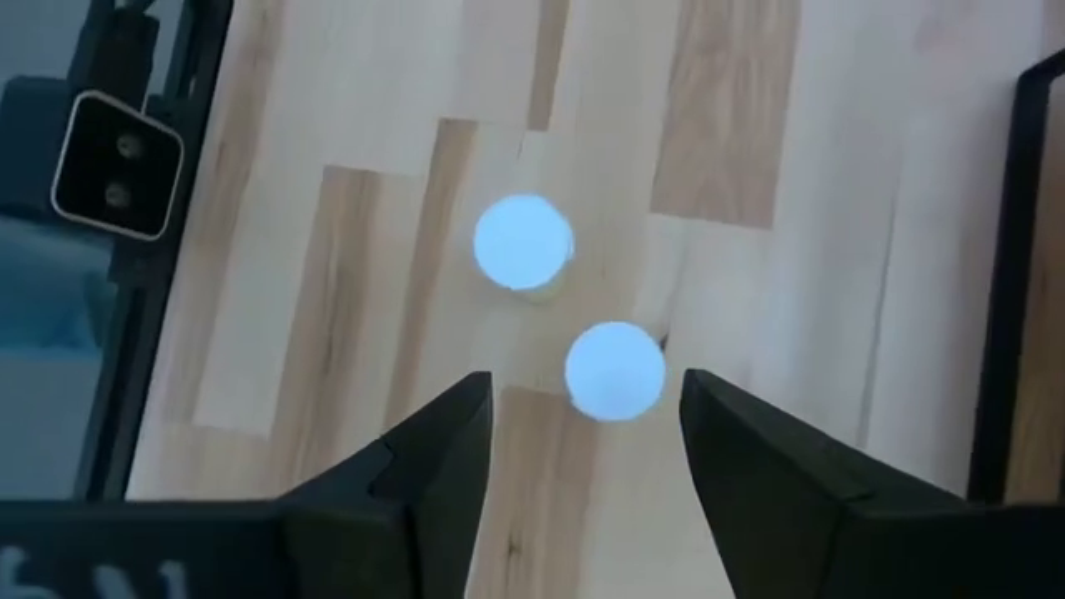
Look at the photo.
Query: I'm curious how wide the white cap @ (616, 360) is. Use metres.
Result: 0.025 m
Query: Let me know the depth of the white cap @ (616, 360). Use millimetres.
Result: 142 mm
